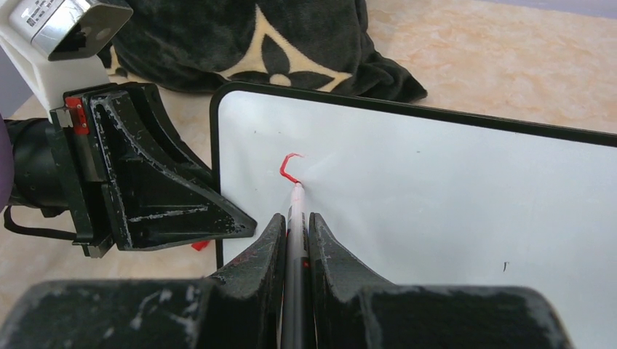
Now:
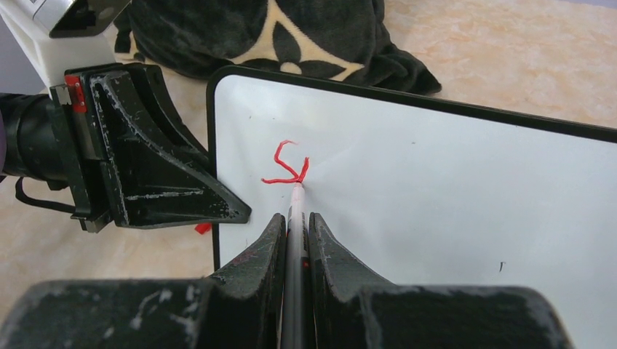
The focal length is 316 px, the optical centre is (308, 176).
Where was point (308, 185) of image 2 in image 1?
[315, 198]
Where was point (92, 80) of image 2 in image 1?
[93, 101]
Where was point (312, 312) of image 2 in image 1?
on the gripper
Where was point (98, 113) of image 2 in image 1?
[100, 135]
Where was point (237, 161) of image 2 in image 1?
[241, 177]
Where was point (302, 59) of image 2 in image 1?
[291, 70]
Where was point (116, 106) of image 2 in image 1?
[118, 126]
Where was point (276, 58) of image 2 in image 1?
[265, 70]
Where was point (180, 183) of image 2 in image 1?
[183, 201]
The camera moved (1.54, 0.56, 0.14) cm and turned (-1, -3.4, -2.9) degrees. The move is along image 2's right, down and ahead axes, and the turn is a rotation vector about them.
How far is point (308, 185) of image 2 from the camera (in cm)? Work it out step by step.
Same point in image 1: (315, 198)
Lens distortion: small
Corrected for the turn = (315, 198) rotated by (1, 3.4, 2.9) degrees = (333, 193)
Shift in x = 333 − 308 = 25 px
Pixels from centre = 333 − 308 = 25 px
Depth = (focal length × move right − pixels from centre × move ahead) / shift = (316 × 1.54 − 25 × 0.14) / 25 = (486.64 − 3.5) / 25 = 483.14 / 25 = 19.3 cm
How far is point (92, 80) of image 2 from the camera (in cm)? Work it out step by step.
Same point in image 1: (93, 101)
Lens distortion: small
Corrected for the turn = (93, 101) rotated by (1, 3.4, 2.9) degrees = (123, 88)
Shift in x = 123 − 92 = 31 px
Pixels from centre = 123 − 308 = -185 px
Depth = (focal length × move right − pixels from centre × move ahead) / shift = (316 × 1.54 − (-185) × 0.14) / 31 = (486.64 − (-25.9)) / 31 = 512.54 / 31 = 16.5 cm
